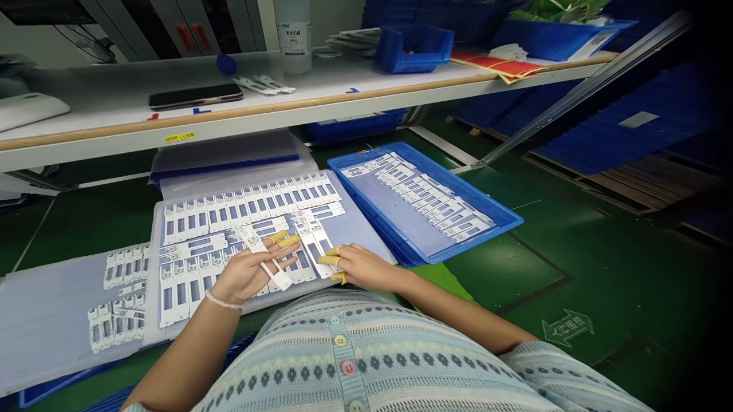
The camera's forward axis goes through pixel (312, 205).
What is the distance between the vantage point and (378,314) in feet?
0.668

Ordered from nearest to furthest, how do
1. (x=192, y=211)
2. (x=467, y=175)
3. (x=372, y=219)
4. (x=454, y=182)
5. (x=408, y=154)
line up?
1. (x=192, y=211)
2. (x=372, y=219)
3. (x=454, y=182)
4. (x=408, y=154)
5. (x=467, y=175)

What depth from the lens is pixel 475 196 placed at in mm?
616

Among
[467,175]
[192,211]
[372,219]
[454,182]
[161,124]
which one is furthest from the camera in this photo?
[467,175]

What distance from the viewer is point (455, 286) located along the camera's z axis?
1156 millimetres

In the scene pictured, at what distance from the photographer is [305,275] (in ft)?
1.250

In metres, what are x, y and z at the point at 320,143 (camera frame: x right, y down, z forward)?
(0.047, -0.510, 1.102)

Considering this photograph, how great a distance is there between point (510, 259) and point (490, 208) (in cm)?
140.1

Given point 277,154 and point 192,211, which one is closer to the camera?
point 192,211

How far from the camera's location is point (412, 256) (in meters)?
0.512

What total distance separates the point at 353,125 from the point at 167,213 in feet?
3.396

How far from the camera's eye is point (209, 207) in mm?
476

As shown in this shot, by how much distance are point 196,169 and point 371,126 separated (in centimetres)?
98.0

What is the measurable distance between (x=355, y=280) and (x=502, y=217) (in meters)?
0.620

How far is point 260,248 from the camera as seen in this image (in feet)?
0.932

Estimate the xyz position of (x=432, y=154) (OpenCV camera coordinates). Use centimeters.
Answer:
(72.1, -41.2, 108.0)

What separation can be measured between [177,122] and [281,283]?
39.6 cm

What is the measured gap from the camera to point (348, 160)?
750 mm

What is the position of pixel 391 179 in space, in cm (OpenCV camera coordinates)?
(30.8, -14.0, 70.3)

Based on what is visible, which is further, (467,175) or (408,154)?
(467,175)

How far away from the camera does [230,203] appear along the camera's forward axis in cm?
48.5

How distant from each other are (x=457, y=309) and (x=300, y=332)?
0.227 meters

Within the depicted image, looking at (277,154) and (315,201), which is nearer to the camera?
(315,201)
